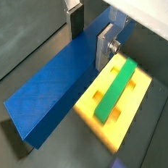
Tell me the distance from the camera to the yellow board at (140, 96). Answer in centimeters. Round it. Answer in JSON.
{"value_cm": 37}
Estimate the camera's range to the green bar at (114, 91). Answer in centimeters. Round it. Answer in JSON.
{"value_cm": 35}
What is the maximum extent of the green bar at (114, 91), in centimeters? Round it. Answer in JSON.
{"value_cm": 20}
